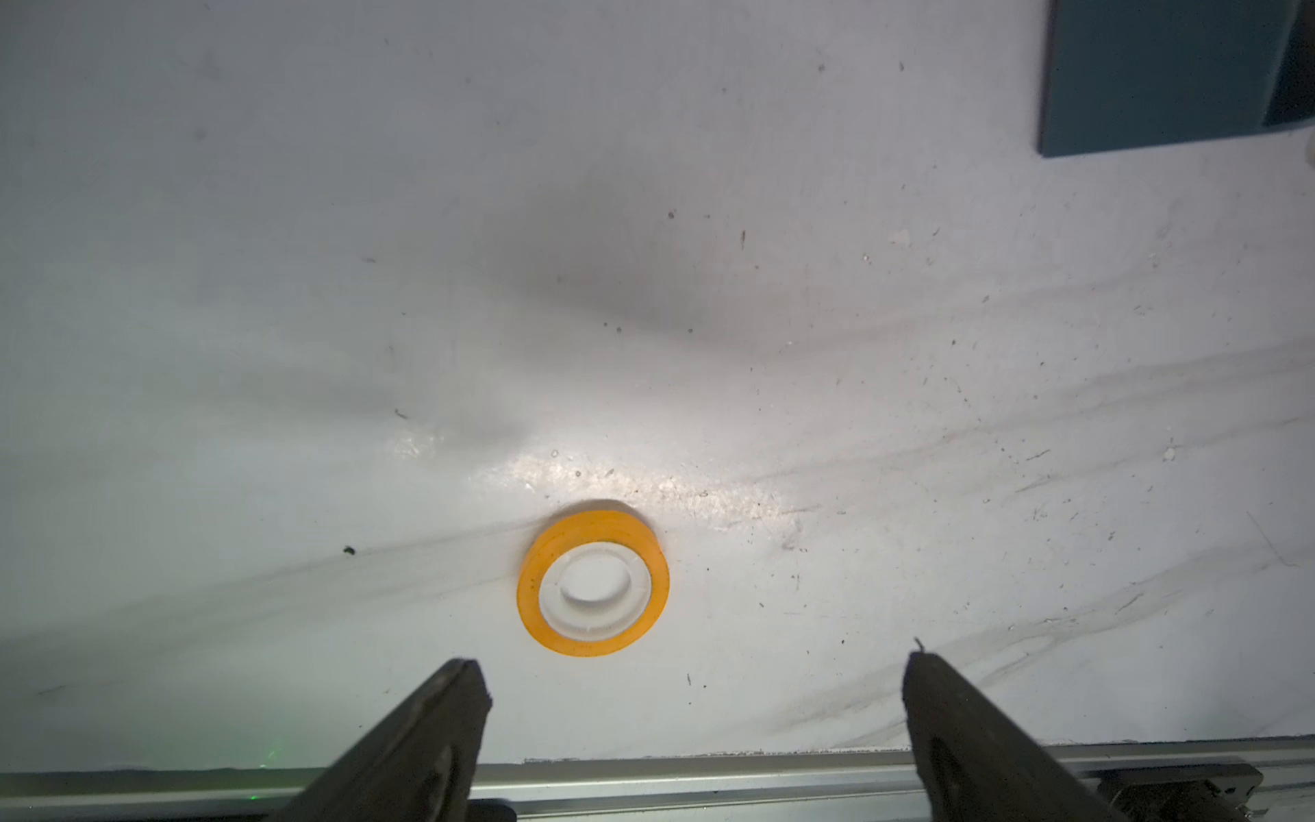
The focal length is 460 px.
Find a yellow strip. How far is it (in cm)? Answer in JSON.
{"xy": [596, 526], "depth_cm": 16.0}
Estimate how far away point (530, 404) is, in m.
0.148
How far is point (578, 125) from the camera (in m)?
0.126
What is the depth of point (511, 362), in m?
0.142
